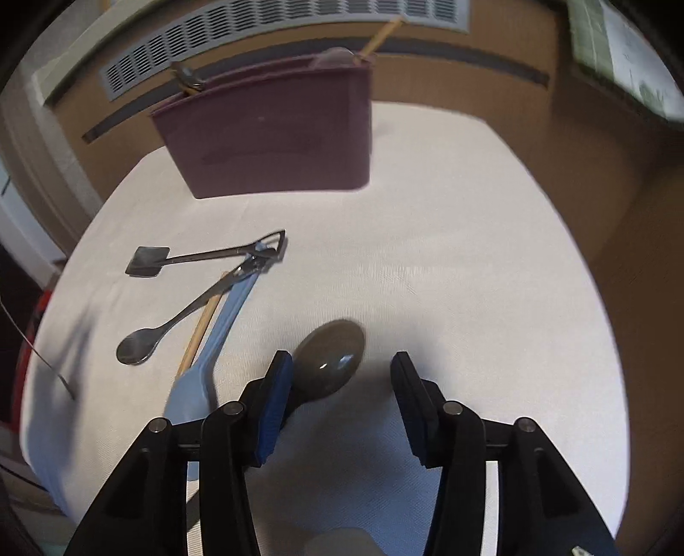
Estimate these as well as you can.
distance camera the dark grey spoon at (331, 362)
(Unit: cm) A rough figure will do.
12cm.
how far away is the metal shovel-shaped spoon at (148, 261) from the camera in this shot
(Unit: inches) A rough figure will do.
7in.
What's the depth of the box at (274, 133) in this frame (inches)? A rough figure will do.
6in.
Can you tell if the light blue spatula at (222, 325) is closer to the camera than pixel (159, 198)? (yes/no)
Yes.
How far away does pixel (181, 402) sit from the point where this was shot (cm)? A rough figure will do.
10cm.
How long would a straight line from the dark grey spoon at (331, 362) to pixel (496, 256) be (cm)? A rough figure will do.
13cm.
